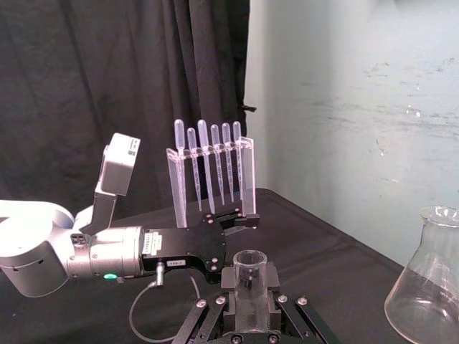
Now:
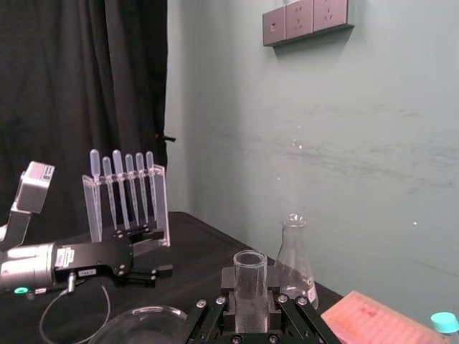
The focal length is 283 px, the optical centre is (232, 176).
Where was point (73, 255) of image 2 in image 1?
[161, 242]
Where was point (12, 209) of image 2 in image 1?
[96, 190]
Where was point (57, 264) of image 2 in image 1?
[144, 250]
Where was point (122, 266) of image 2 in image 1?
[214, 260]
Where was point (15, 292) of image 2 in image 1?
[105, 277]
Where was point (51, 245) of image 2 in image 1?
[138, 229]
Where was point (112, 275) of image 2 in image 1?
[204, 269]
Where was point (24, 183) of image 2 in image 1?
[106, 160]
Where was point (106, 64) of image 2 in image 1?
[186, 27]
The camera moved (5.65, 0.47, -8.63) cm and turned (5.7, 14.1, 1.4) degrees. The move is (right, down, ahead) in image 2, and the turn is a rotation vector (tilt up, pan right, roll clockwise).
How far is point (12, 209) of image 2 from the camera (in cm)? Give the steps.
Same point in image 1: (96, 190)
Lens distortion: small
Without the rotation = (96, 190) rotated by (-5.7, -14.1, -1.4) degrees = (-5, 228)
Parallax in y = 228 − 209 = 19 px
Pixels from centre = 228 − 176 = 52 px
Depth = (focal length × move down − pixels from centre × move ahead) / parallax = (283 × 0.47 − 52 × (-8.63)) / 19 = (133.01 − (-448.76)) / 19 = 581.77 / 19 = 30.6 cm
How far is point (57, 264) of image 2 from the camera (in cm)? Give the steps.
Same point in image 1: (144, 250)
Lens distortion: small
Without the rotation = (144, 250) rotated by (-5.7, -14.1, -1.4) degrees = (57, 296)
Parallax in y = 296 − 264 = 32 px
Pixels from centre = 296 − 176 = 120 px
Depth = (focal length × move down − pixels from centre × move ahead) / parallax = (283 × 0.47 − 120 × (-8.63)) / 32 = (133.01 − (-1035.6)) / 32 = 1168.61 / 32 = 36.5 cm
